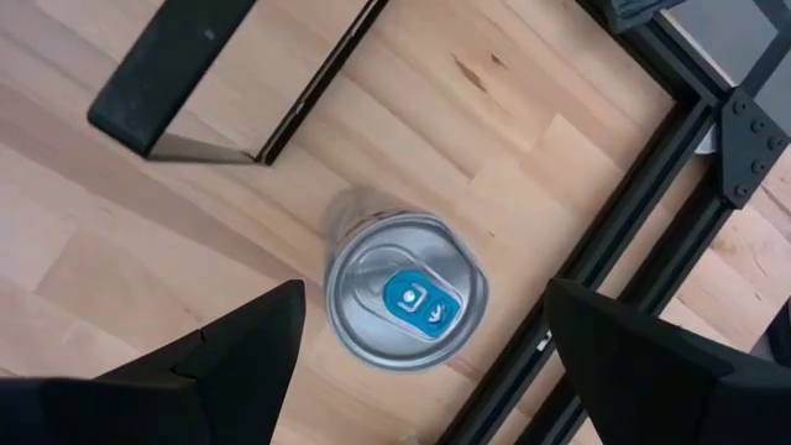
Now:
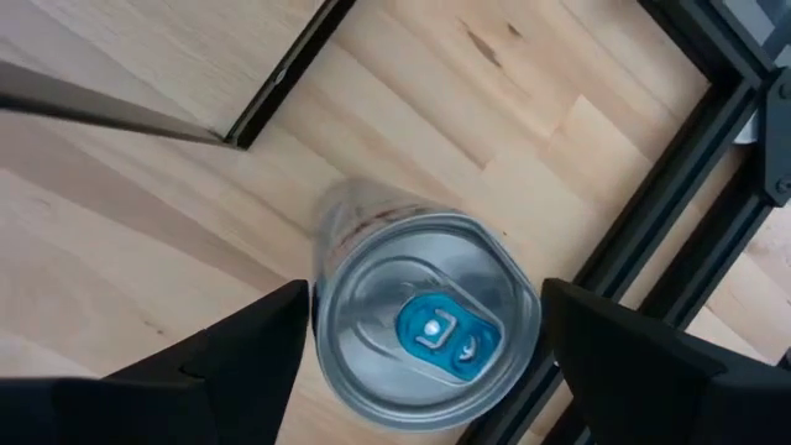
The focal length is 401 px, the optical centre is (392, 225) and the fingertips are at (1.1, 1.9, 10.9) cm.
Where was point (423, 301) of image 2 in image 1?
[403, 276]
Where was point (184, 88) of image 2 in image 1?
[227, 121]
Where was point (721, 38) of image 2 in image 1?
[679, 64]
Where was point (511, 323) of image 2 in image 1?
[468, 296]
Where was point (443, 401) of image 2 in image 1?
[418, 352]
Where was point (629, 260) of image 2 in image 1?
[603, 256]
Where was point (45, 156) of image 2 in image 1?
[110, 173]
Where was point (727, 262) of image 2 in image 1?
[693, 258]
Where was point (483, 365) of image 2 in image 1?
[447, 326]
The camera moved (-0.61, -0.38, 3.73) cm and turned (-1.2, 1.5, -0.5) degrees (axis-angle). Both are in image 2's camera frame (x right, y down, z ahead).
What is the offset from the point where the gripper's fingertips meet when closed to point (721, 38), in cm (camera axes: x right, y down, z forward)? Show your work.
In image 1: (679, 64)
Lens distortion: small
Corrected for the turn = (679, 64) rotated by (1.2, -1.5, 0.5) degrees = (667, 60)
Parallax in x = 667 - 721 = -54 px
Pixels from centre = 667 - 392 = 275 px
Depth = (focal length · move right - pixels from centre · move ahead) / parallax = (401 · (-0.61) - 275 · 3.73) / (-54) = (-244.61 - 1025.75) / (-54) = -1270.36 / (-54) = 23.5 cm
Right of the camera ≈ 19.5 cm
Down from the camera ≈ -11.1 cm
From the fingertips = (right, down, depth) - fingertips = (19.5, -11.1, 23.5) - (1.1, 1.9, 10.9) = (18.4, -13.0, 12.6) cm
Between the fingers? no
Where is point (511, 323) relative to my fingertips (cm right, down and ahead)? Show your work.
In image 1: (468, 296)
Lens distortion: small
Corrected for the turn = (468, 296) rotated by (1.2, -1.5, 0.5) degrees = (456, 288)
Parallax in x = 456 - 511 = -55 px
Pixels from centre = 456 - 392 = 64 px
Depth = (focal length · move right - pixels from centre · move ahead) / parallax = (401 · (-0.61) - 64 · 3.73) / (-55) = (-244.61 - 238.72) / (-55) = -483.33 / (-55) = 8.8 cm
Right of the camera = (x - centre x) · depth / focal length = (511 - 392) · 8.8 / 401 = 2.6 cm
Down from the camera = (y - centre y) · depth / focal length = (323 - 225) · 8.8 / 401 = 2.2 cm
From the fingertips = (right, down, depth) - fingertips = (2.6, 2.2, 8.8) - (1.1, 1.9, 10.9) = (1.5, 0.3, -2.1) cm
Between the fingers? yes
